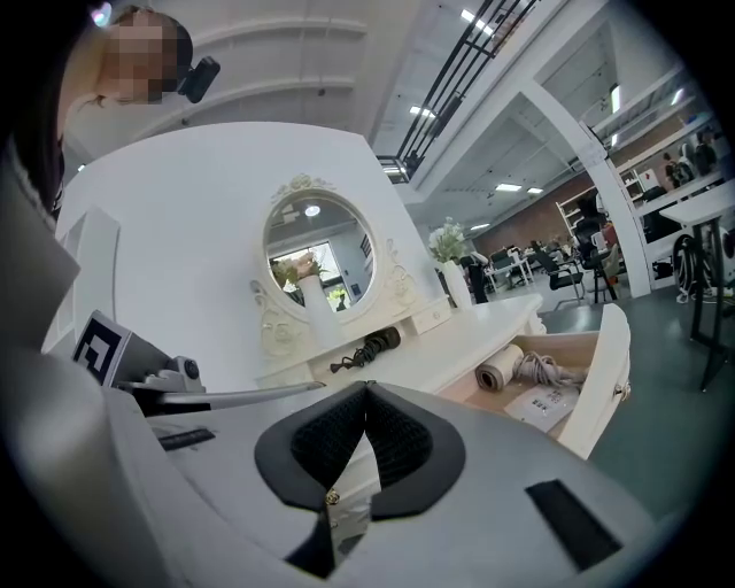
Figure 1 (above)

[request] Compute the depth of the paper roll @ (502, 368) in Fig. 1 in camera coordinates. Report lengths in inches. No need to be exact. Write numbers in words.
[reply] Twelve inches.
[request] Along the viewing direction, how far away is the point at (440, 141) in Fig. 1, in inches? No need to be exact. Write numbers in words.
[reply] Seventy-seven inches.
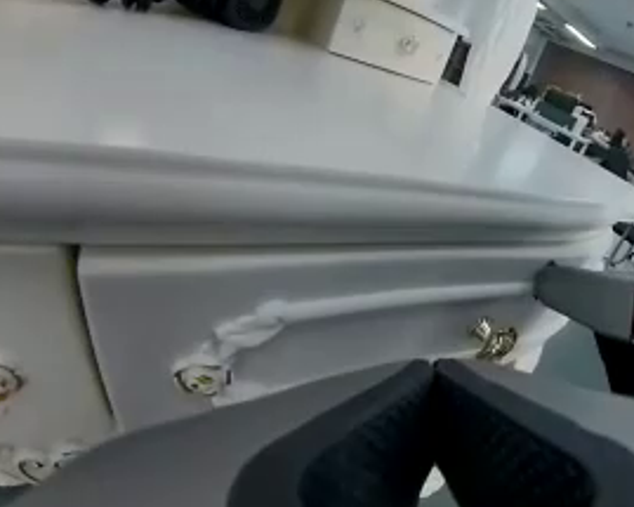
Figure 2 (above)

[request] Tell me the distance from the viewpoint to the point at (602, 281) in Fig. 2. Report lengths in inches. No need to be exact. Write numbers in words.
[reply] Five inches.
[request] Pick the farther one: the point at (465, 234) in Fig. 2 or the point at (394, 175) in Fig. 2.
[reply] The point at (465, 234) in Fig. 2.
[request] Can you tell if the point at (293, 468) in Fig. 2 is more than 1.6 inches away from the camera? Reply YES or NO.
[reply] YES.
